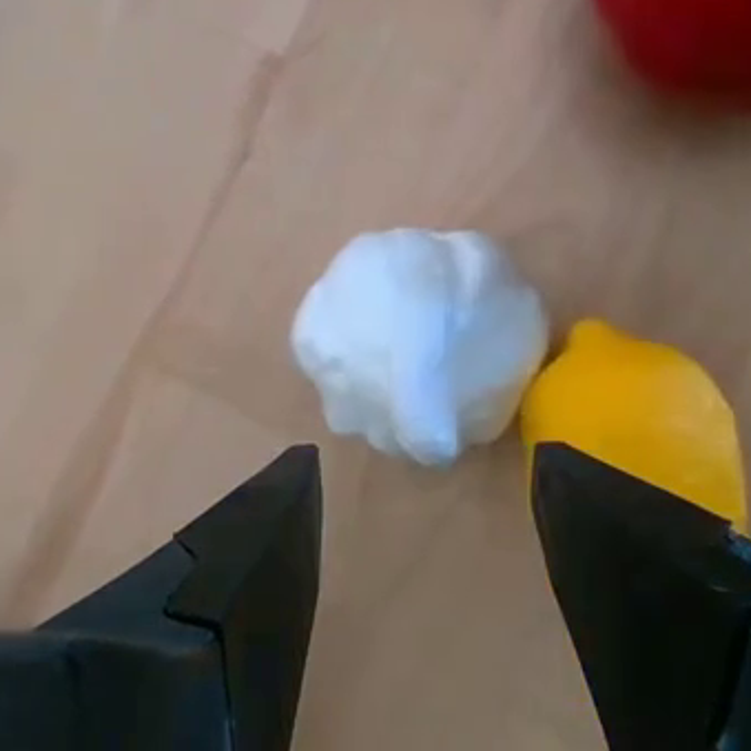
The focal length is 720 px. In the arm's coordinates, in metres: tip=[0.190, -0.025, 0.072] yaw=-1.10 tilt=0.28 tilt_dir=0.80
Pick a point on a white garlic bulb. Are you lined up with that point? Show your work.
White garlic bulb: at (422, 373)
Going straight down, the gripper lands at: (424, 436)
Offset right in the picture ≈ 0.000 m
Offset up in the picture ≈ 0.013 m
Picture right, in the arm's axes = (cos(yaw), sin(yaw)) = (cos(-1.10), sin(-1.10)) = (0.454, -0.891)
Picture up, in the arm's axes = (-sin(yaw), cos(yaw)) = (0.891, 0.454)
Move = offset right · picture right + offset up · picture up = 0.000 · (0.454, -0.891) + 0.013 · (0.891, 0.454) = (0.012, 0.006) m
Target = tip + move = (0.190, -0.025) + (0.012, 0.006) = (0.202, -0.019) m
Length of the move = √(0.012² + 0.006²) = 0.013 m
Lined up (within 0.02 m)? 0.013 < 0.02, so yes
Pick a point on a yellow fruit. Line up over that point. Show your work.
Yellow fruit: at (632, 410)
Going straight down, the gripper lands at: (424, 436)
Offset right in the picture ≈ 0.043 m
Offset up in the picture ≈ 0.005 m
Picture right, in the arm's axes = (cos(yaw), sin(yaw)) = (cos(-1.10), sin(-1.10)) = (0.454, -0.891)
Picture up, in the arm's axes = (-sin(yaw), cos(yaw)) = (0.891, 0.454)
Move = offset right · picture right + offset up · picture up = 0.043 · (0.454, -0.891) + 0.005 · (0.891, 0.454) = (0.024, -0.036) m
Target = tip + move = (0.190, -0.025) + (0.024, -0.036) = (0.214, -0.061) m
Length of the move = √(0.024² + (-0.036)²) = 0.043 m
Lined up before the move (within 0.02 m)? 0.043 ≥ 0.02, so no
